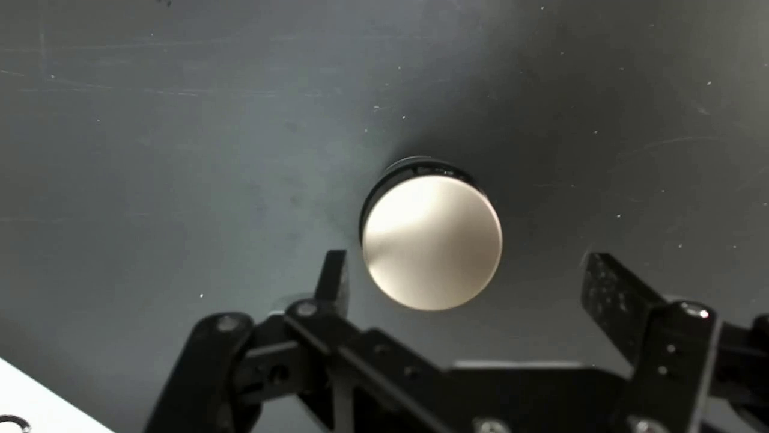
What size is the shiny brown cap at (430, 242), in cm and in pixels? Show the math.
Physical size ≈ 5.4 cm
Opposite edges: (361, 242), (501, 242)
Size in the image = 501 − 361 = 140 px
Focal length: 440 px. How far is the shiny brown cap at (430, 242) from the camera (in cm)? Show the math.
Depth = focal length × physical size / size in the image = 440 × 5.4 / 140 = 17.0 cm
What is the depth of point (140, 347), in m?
0.32
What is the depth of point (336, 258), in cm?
14.9
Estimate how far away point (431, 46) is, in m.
0.27
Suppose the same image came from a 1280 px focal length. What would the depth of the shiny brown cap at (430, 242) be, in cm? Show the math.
Depth = focal length × physical size / size in the image = 1280 × 5.4 / 140 = 49.4 cm
